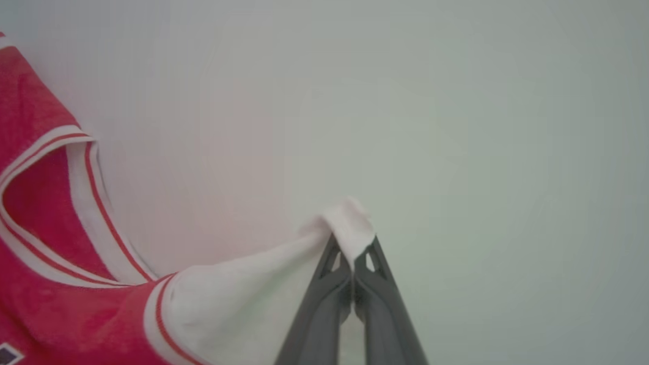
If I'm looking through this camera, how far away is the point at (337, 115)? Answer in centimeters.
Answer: About 17.4cm.
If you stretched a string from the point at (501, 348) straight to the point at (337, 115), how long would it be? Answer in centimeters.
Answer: They're about 16.8cm apart.
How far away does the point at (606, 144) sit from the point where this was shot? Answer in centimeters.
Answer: Close to 15.2cm.
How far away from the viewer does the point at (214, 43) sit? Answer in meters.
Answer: Roughly 0.177m from the viewpoint.
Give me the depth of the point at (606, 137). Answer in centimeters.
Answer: Depth: 15.2cm.
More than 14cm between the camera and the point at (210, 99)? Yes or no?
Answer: yes
